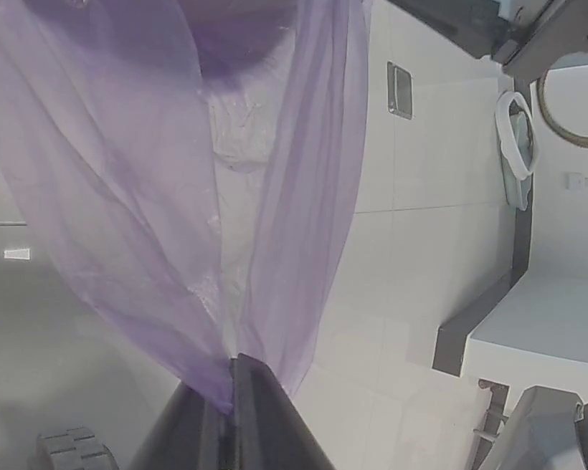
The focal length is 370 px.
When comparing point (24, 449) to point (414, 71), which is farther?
point (414, 71)

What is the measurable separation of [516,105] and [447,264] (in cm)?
106.5

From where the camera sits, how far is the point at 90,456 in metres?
0.304

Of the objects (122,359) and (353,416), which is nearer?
(122,359)

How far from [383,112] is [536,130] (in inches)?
58.56

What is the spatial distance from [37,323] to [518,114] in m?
2.009

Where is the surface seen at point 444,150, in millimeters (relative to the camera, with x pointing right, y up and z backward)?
(442, 232, -1042)

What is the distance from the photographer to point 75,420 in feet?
1.204

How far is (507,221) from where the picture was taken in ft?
5.674

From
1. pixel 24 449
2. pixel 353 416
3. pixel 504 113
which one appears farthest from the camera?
pixel 504 113

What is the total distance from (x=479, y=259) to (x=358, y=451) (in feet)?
2.827

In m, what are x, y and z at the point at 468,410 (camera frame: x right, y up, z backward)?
(0.816, -0.814, -1.629)

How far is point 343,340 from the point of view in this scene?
74.0 centimetres

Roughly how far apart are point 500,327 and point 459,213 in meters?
0.388

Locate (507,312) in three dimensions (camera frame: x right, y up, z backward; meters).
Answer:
(0.760, -0.290, -1.271)

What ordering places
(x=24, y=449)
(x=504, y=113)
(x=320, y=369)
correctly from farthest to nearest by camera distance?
(x=504, y=113), (x=320, y=369), (x=24, y=449)

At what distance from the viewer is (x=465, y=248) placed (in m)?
1.245

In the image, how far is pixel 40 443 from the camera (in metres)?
0.296

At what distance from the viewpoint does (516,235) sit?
189.1 centimetres

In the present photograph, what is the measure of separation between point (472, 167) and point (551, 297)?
2.218ft

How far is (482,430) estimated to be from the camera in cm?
196.8

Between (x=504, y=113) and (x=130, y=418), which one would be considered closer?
(x=130, y=418)

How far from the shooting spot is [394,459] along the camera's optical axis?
1.058m
